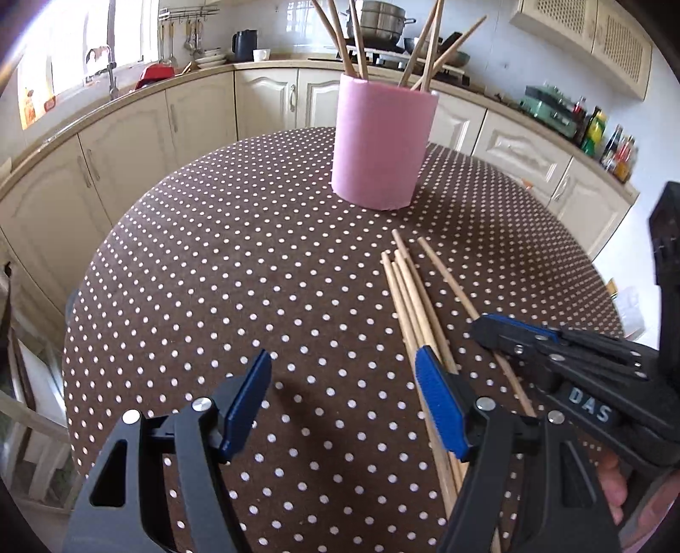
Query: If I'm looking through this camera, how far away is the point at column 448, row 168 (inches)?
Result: 12.1in
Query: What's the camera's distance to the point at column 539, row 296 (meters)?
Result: 0.178m
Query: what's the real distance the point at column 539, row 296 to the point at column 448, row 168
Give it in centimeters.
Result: 21.4cm
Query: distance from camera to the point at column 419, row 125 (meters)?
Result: 0.167m
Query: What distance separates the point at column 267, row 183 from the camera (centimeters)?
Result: 23.4cm
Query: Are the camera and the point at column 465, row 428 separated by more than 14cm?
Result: no
